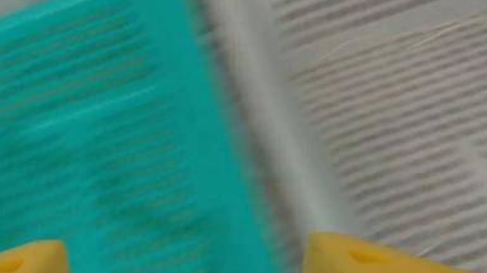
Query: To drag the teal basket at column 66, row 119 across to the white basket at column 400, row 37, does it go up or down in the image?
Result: up
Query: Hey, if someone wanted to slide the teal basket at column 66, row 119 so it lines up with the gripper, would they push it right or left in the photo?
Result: right
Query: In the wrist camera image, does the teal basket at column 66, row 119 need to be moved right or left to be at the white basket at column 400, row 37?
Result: right
